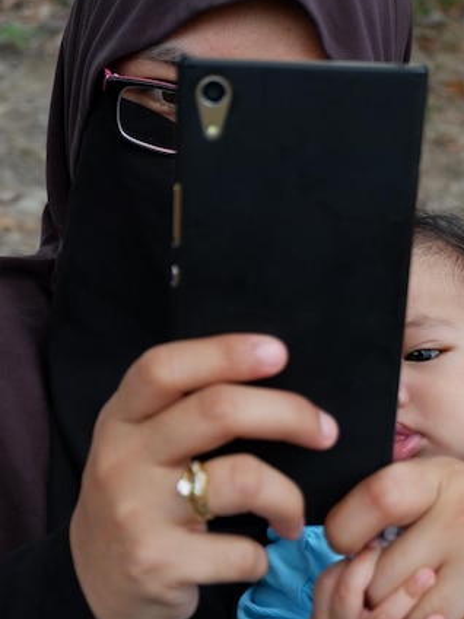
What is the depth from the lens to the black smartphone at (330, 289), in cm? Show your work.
Edge pixels: (330, 63), (306, 523)
Actual size across the line of sight ≈ 15.3 cm
Size in the image = sqrt((330 - 306)^2 + (523 - 63)^2) = 461 px
Focal length ≈ 1680 px
Distance from the camera = focal length * actual size / size in the image = 1680 * 15.3 / 461 = 55.8 cm
